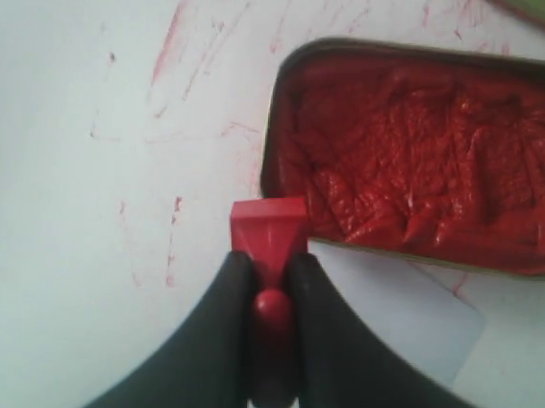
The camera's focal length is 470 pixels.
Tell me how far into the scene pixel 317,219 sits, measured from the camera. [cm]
20.4cm
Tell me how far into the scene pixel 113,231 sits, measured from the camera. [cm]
22.7cm
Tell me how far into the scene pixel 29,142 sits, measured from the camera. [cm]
23.4cm
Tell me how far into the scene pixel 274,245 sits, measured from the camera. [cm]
11.5cm
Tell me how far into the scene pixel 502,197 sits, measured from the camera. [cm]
20.2cm
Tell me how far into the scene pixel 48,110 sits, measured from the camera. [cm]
23.4cm
